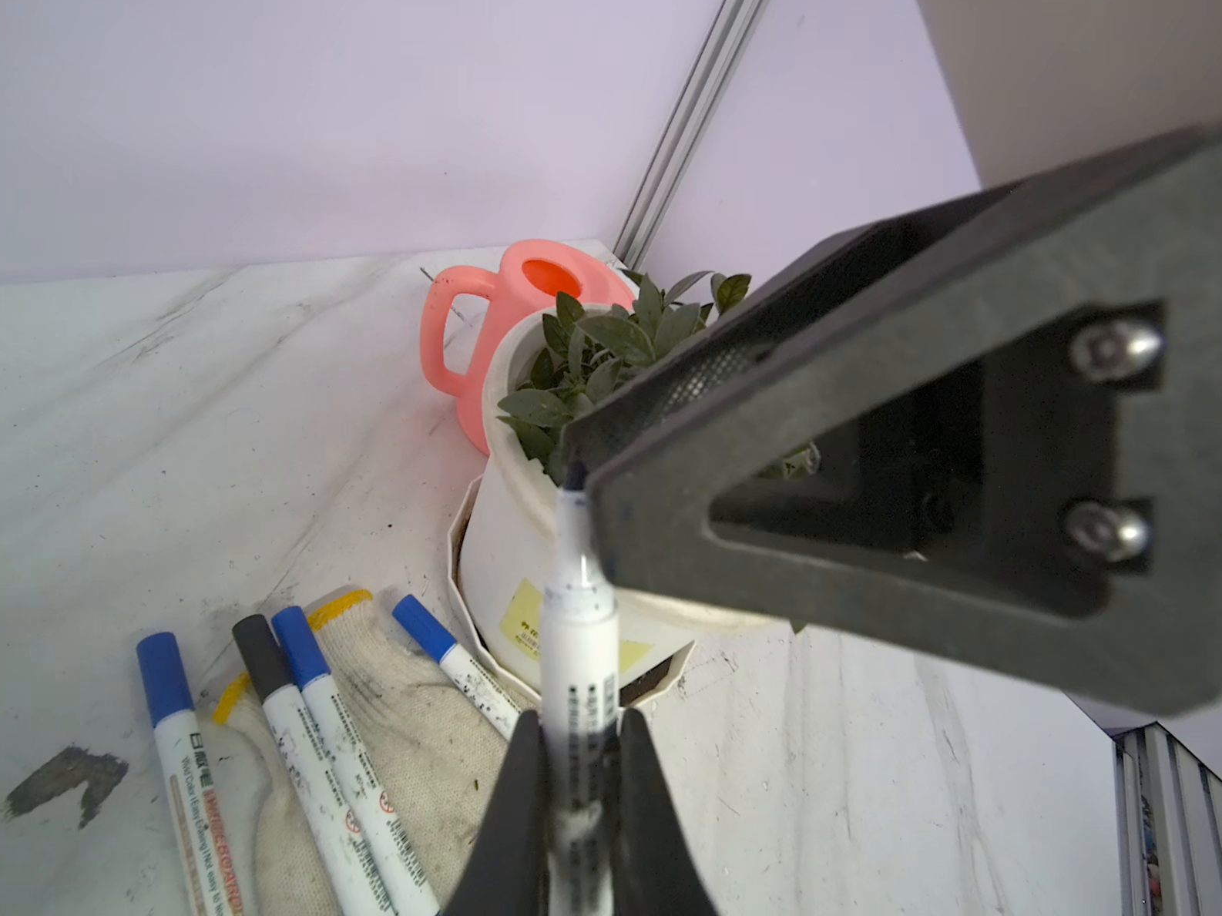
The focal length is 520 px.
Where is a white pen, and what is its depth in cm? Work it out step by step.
Position in the image: (576, 625)
Opposite edges: (542, 702), (619, 702)
Apparent size = 619 - 542 = 77 px
Real size: about 1.2 cm
Depth = focal length * real size / apparent size = 520 * 1.2 / 77 = 8.1 cm
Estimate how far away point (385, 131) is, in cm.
39.2
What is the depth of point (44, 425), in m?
0.264
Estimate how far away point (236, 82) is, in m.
0.312
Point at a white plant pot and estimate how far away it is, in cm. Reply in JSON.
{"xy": [515, 544], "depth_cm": 21.8}
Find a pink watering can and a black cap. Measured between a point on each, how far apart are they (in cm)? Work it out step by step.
Pink watering can: at (491, 313), depth: about 32.2 cm
Black cap: at (256, 652), depth: about 22.3 cm
Gap across the image: about 18.0 cm
Depth gap = 32.2 - 22.3 = 9.9 cm
Total distance = sqrt(gap across the image^2 + depth gap^2) = sqrt(18.0^2 + 9.9^2) = 20.5 cm
